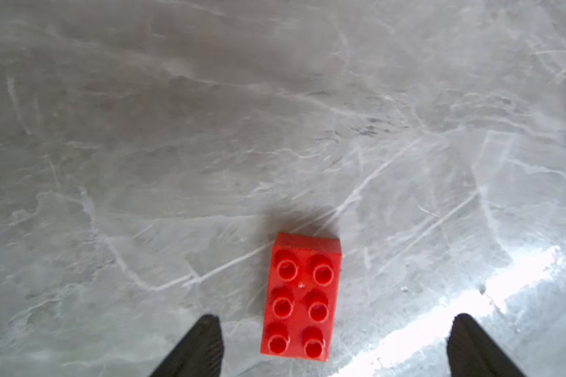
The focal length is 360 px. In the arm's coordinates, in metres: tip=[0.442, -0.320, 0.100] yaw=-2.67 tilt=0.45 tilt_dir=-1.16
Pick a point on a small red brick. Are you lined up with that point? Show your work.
Small red brick: at (301, 297)
Where the gripper would land: (328, 252)
Offset right in the image ≈ -0.012 m
Offset up in the image ≈ -0.020 m
Image right, in the arm's axes = (cos(yaw), sin(yaw)) = (cos(-2.67), sin(-2.67)) = (-0.891, -0.454)
Image up, in the arm's axes = (-sin(yaw), cos(yaw)) = (0.454, -0.891)
Move = offset right × image right + offset up × image up = -0.012 × (-0.891, -0.454) + (-0.020) × (0.454, -0.891) = (0.002, 0.023) m
Target = tip + move = (0.442, -0.320) + (0.002, 0.023) = (0.444, -0.297) m
Distance to move = √(0.002² + 0.023²) = 0.023 m
Lined up (within 0.02 m)? 0.023 ≥ 0.02, so no
